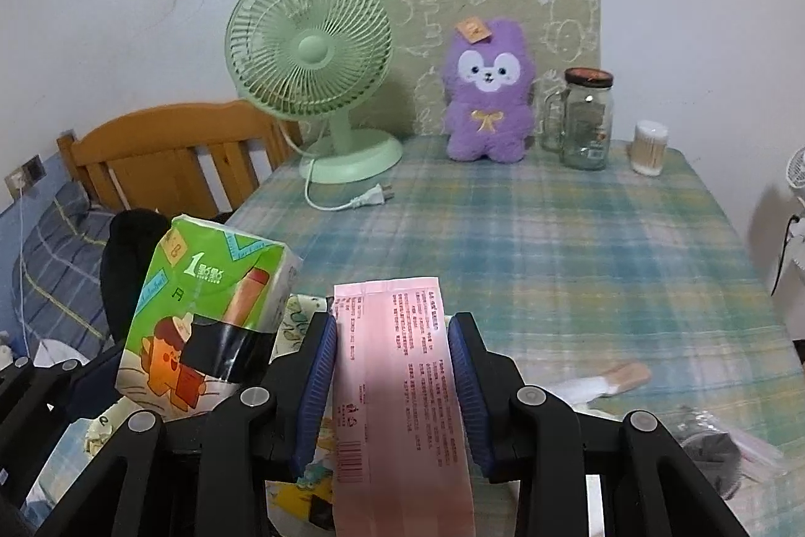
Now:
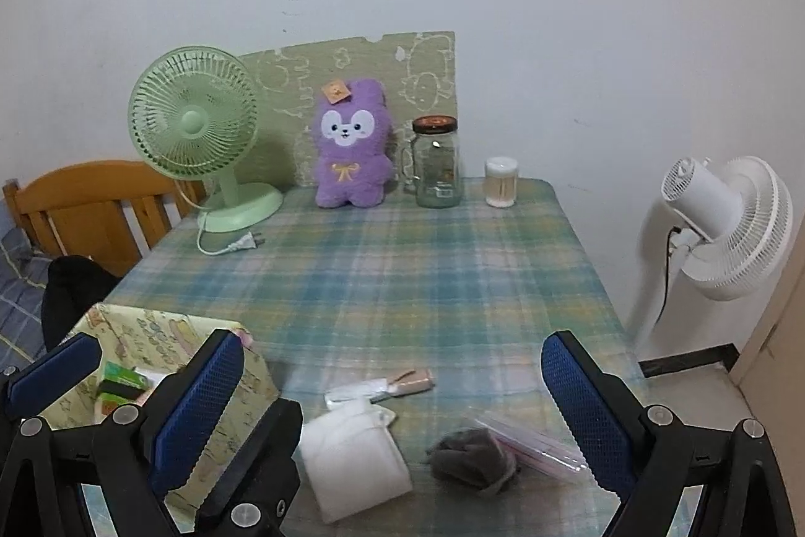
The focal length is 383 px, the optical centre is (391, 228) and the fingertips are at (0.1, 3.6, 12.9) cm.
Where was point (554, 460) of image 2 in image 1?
[766, 461]
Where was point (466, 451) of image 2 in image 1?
[713, 460]
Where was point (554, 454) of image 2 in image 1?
[765, 455]
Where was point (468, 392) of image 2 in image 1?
[671, 388]
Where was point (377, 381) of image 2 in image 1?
[594, 381]
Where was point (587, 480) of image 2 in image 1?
[776, 478]
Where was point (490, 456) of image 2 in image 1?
[732, 464]
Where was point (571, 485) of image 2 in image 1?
[762, 485]
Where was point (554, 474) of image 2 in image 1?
[756, 476]
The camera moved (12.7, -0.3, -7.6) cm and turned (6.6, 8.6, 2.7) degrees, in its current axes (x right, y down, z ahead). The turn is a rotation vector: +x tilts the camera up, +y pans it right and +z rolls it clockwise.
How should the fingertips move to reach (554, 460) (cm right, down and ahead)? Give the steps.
In image 1: (766, 461)
Lens distortion: too large to triangulate
Depth ≈ 22.0 cm
Right of the camera ≈ 11.8 cm
Down from the camera ≈ 16.7 cm
From the fingertips = (right, down, depth) - fingertips = (11.8, 16.7, 22.0) - (0.1, 3.6, 12.9) = (11.7, 13.1, 9.1) cm
If I closed now, would that point be between the fingertips? no
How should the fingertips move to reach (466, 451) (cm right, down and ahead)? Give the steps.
In image 1: (713, 460)
Lens distortion: too large to triangulate
Depth ≈ 21.8 cm
Right of the camera ≈ 4.9 cm
Down from the camera ≈ 14.7 cm
From the fingertips = (right, down, depth) - fingertips = (4.9, 14.7, 21.8) - (0.1, 3.6, 12.9) = (4.8, 11.1, 8.9) cm
If I closed now, would that point be between the fingertips? no
